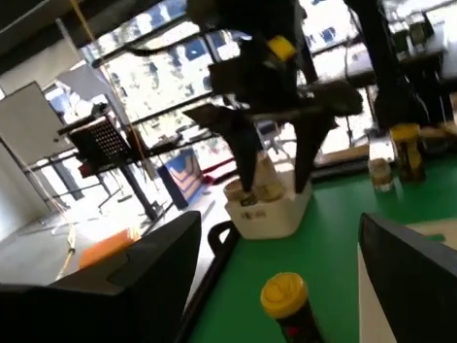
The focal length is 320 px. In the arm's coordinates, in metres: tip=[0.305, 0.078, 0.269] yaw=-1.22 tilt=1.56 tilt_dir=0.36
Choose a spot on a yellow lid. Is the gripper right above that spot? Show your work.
Yellow lid: pixel (285, 291)
Where the gripper would land: below the image
Gap right in the image ≈ -0.043 m
Gap up in the image ≈ 0.163 m
Image right, in the arm's axes = (cos(yaw), sin(yaw)) = (cos(-1.22), sin(-1.22)) = (0.344, -0.939)
Image up, in the arm's axes = (-sin(yaw), cos(yaw)) = (0.939, 0.344)
Move = gap right · image right + gap up · image up = -0.043 · (0.344, -0.939) + 0.163 · (0.939, 0.344) = (0.138, 0.096) m
Target = tip + move = (0.305, 0.078) + (0.138, 0.096) = (0.443, 0.174) m
Distance to move = √(0.138² + 0.096²) = 0.168 m
Lined up (within 0.02 m)? 0.168 ≥ 0.02, so no
